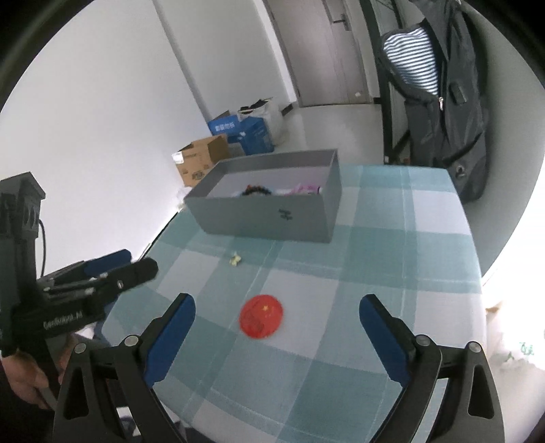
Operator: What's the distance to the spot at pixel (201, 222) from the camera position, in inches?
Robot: 10.7 in
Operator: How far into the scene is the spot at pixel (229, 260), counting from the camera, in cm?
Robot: 24.2 cm
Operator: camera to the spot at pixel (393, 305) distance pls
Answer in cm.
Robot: 14.9 cm
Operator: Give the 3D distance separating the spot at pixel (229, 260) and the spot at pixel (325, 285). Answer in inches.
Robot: 4.6 in
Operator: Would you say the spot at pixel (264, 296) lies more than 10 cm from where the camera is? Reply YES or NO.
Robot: YES
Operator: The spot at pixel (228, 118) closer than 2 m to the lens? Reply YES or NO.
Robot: YES
